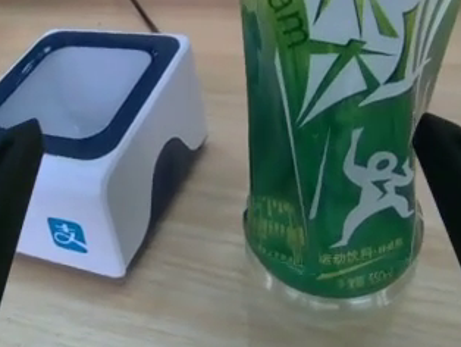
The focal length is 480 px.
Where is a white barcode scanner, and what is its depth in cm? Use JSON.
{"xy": [104, 84], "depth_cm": 23.8}
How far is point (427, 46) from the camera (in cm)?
12.1
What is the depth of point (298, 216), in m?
0.17
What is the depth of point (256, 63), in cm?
14.3
